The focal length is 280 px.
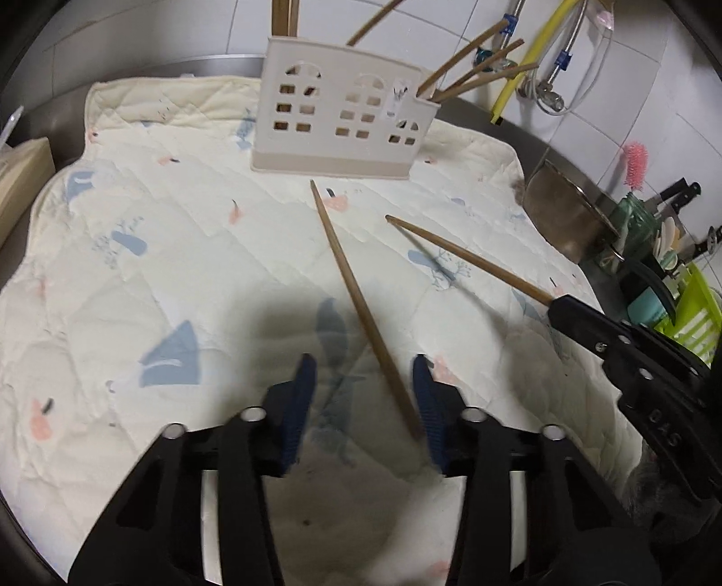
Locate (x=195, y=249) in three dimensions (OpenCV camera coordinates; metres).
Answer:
(-0.122, -0.031, 0.174)

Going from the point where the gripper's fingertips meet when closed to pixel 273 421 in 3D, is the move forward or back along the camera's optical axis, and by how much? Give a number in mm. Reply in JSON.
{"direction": "back", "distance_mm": 57}

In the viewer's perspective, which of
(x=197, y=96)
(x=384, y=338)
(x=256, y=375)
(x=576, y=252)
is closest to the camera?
(x=256, y=375)

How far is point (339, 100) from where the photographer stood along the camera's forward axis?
0.22 meters

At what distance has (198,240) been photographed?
0.18 meters

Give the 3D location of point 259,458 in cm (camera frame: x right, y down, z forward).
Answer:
(-2.8, 4.6, 6.2)

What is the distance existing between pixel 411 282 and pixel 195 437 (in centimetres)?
17.8

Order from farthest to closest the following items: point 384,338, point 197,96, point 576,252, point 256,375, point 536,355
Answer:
point 576,252, point 197,96, point 536,355, point 384,338, point 256,375

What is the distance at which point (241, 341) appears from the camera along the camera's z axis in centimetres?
14.6

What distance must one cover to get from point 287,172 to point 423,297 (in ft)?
0.61

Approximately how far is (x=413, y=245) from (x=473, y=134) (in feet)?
1.05

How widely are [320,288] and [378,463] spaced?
0.376 ft

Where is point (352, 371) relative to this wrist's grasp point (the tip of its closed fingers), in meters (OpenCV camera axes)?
(-0.006, 0.010, 0.023)

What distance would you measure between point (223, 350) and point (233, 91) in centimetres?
31.6

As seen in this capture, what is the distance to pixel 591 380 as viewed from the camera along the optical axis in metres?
0.20

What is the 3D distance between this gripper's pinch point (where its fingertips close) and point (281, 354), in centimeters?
4.9

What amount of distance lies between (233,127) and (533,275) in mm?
411

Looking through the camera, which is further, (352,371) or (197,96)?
(197,96)

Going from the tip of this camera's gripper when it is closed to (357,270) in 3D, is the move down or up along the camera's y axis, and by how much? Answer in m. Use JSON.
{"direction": "up", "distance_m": 0.050}

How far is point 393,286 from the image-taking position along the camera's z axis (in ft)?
0.67

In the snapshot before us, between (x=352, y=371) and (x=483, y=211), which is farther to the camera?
(x=483, y=211)

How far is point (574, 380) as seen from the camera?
195 millimetres

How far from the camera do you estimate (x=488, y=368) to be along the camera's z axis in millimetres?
179

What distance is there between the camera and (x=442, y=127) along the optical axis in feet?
1.25

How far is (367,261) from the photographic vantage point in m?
0.21

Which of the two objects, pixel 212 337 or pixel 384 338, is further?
pixel 384 338

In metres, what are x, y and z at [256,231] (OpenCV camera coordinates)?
(-0.083, -0.047, 0.202)
